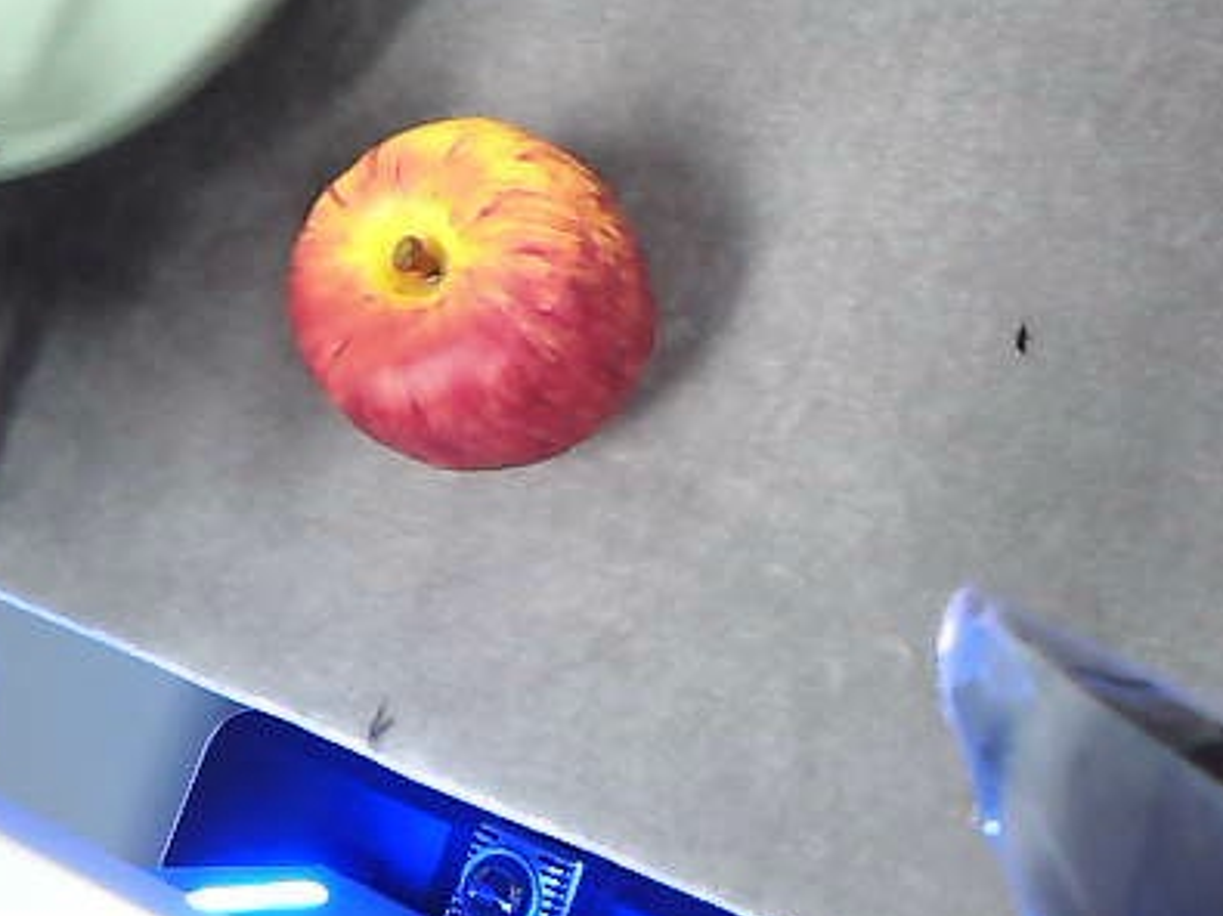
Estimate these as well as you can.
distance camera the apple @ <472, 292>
Approximately 26.0 centimetres
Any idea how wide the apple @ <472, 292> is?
Approximately 6.9 centimetres
